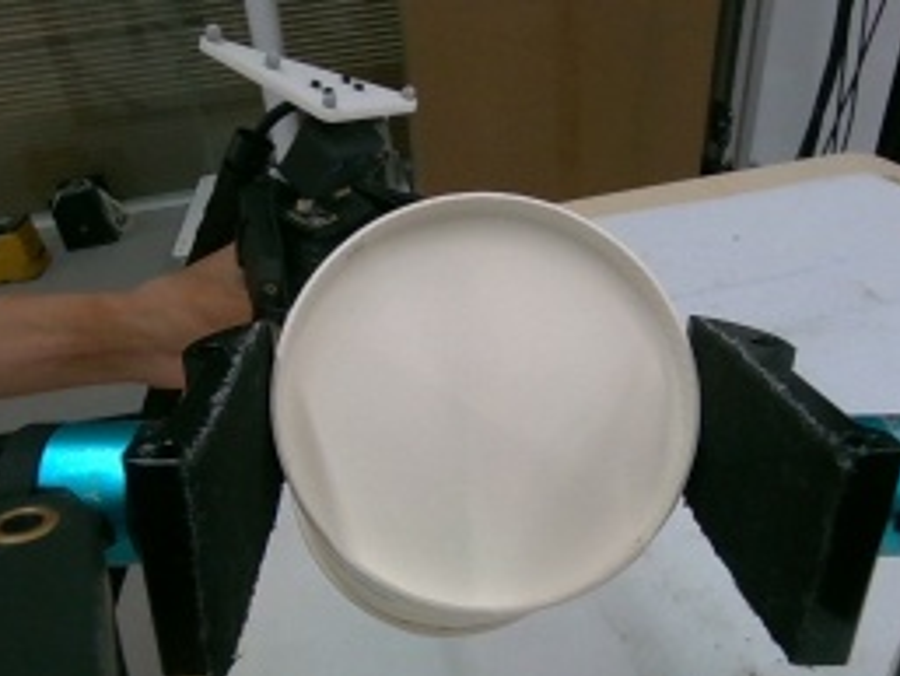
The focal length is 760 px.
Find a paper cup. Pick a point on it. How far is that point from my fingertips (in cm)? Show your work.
Where the fingertips would meet: at (479, 464), depth ~ 11.2 cm
Paper cup: at (485, 394), depth ~ 10.4 cm
Ahead = object depth - fingertip depth = 10.4 - 11.2 = -0.8 cm
Right of the fingertips ~ 0.0 cm
Down from the fingertips ~ -1.0 cm
Straight-line distance = sqrt(ahead**2 + right**2 + down**2) = sqrt((-0.8)**2 + 0.0**2 + (-1.0)**2) = 1.3 cm
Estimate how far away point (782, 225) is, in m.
0.529
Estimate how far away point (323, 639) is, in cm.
28.0
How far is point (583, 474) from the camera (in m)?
0.101
